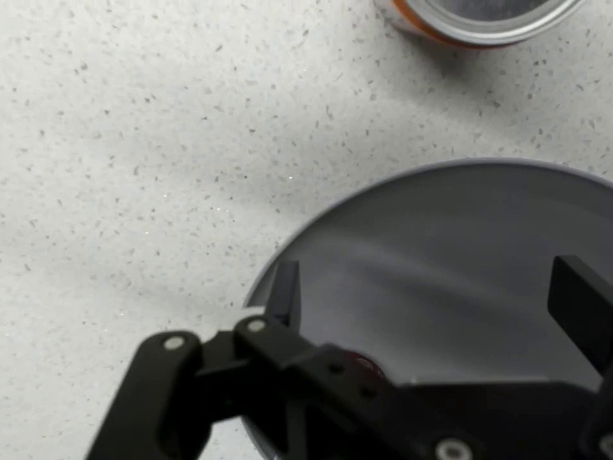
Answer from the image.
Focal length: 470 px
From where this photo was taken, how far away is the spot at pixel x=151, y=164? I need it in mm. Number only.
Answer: 240
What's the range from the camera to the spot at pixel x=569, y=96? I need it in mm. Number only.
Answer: 206
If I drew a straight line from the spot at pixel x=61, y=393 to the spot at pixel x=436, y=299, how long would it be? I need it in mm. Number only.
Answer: 244
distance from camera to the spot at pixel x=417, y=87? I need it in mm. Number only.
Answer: 211
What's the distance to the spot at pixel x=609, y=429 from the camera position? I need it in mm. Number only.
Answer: 69
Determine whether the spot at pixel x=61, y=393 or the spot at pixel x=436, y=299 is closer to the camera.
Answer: spot at pixel x=436, y=299
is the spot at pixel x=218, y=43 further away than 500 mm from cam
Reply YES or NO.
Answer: NO.
